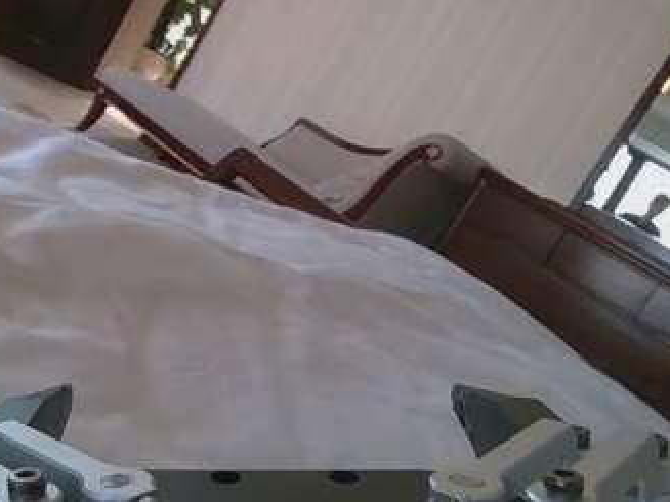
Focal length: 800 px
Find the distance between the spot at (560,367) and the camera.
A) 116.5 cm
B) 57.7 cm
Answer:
A)
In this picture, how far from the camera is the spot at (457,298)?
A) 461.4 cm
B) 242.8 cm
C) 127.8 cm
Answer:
C)
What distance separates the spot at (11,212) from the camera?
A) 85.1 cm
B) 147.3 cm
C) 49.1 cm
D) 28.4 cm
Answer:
C)
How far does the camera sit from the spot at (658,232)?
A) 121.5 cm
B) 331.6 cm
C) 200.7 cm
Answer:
B)
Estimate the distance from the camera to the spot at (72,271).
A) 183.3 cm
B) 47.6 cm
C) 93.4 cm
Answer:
B)
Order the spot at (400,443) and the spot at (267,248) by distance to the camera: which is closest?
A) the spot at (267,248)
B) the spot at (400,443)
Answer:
B)
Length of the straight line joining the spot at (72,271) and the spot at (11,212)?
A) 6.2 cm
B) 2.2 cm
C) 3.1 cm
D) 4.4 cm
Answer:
A)
